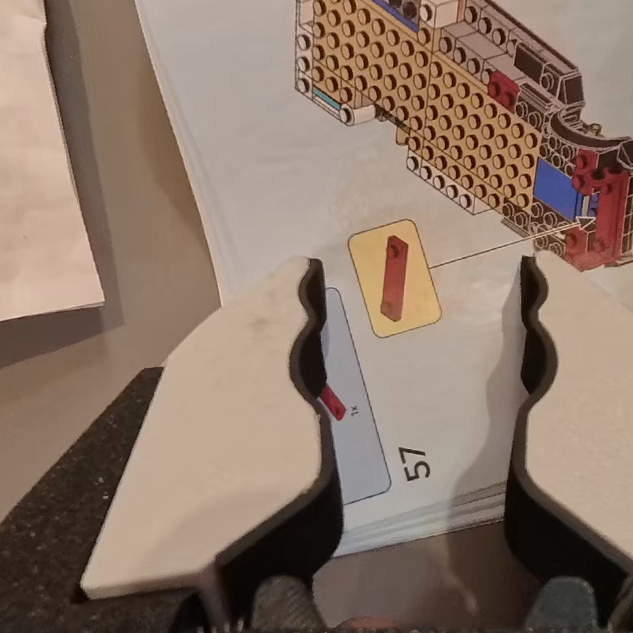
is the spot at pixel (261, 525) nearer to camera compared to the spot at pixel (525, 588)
yes
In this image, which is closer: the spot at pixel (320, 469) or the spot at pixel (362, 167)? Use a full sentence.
Between the spot at pixel (320, 469) and the spot at pixel (362, 167), the lens is nearest to the spot at pixel (320, 469).
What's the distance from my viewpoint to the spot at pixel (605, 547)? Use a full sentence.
The distance between the lens and the spot at pixel (605, 547) is 59 millimetres.
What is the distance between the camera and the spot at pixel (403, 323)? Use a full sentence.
The spot at pixel (403, 323) has a depth from the camera of 139 millimetres.
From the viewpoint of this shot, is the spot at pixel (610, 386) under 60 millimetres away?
no
